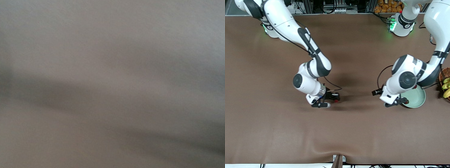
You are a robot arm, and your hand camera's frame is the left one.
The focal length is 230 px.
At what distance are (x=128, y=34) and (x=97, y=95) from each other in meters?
0.078

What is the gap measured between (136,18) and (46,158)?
20.3cm

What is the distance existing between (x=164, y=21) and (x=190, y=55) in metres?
0.047

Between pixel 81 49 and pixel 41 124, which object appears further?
pixel 41 124

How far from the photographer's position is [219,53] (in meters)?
0.263

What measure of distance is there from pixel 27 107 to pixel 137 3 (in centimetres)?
17.3

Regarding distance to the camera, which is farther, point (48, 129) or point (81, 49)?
point (48, 129)

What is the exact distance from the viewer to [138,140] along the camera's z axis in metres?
0.289

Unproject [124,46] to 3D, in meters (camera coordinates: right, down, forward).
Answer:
(0.013, -0.040, 0.259)

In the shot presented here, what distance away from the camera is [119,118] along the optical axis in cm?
28.1

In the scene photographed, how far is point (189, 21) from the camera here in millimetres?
254

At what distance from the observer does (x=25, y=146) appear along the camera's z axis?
288 millimetres

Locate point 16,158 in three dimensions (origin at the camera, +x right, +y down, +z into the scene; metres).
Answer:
(-0.125, 0.097, 0.292)

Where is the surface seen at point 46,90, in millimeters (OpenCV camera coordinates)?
(-78, 8, 270)

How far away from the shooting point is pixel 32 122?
0.280m

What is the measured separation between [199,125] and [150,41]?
118 mm

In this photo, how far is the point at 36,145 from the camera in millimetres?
288

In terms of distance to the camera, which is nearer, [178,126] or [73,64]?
[73,64]

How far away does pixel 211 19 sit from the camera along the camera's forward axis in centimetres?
25.4

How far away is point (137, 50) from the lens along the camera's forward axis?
0.260m

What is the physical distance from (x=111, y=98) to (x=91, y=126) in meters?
0.043
